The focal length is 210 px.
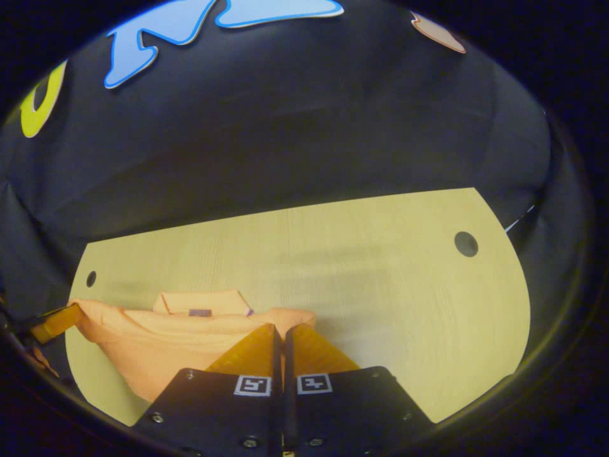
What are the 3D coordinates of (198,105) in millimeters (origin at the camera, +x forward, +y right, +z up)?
(198, -135, 191)

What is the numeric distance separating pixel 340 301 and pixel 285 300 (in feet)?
0.248

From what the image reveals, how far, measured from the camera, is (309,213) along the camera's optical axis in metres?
0.372

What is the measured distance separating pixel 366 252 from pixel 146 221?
0.455 meters

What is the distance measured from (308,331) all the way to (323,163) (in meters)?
0.273

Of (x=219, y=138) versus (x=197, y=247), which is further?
(x=197, y=247)

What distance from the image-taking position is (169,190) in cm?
30.4

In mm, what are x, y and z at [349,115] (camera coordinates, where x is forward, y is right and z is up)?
(245, 69, 181)

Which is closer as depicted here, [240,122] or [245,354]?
[245,354]

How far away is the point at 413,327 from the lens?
0.213m

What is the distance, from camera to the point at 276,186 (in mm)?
337

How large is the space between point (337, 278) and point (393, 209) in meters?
0.184

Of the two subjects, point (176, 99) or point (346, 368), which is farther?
point (176, 99)

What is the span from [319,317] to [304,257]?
10.7 centimetres

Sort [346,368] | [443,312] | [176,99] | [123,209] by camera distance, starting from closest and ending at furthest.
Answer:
[346,368] < [176,99] < [443,312] < [123,209]

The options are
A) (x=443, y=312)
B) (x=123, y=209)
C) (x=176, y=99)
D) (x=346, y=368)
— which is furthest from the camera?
(x=123, y=209)

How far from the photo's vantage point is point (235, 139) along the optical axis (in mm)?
256

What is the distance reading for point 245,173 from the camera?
30.7 centimetres

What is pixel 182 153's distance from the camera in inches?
10.02

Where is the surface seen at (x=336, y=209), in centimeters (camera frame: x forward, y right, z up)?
(37.1, 6.0, 3.9)

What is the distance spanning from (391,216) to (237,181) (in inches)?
10.88

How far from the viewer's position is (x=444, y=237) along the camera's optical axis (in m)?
0.299

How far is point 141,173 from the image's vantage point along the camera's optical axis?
0.854 ft
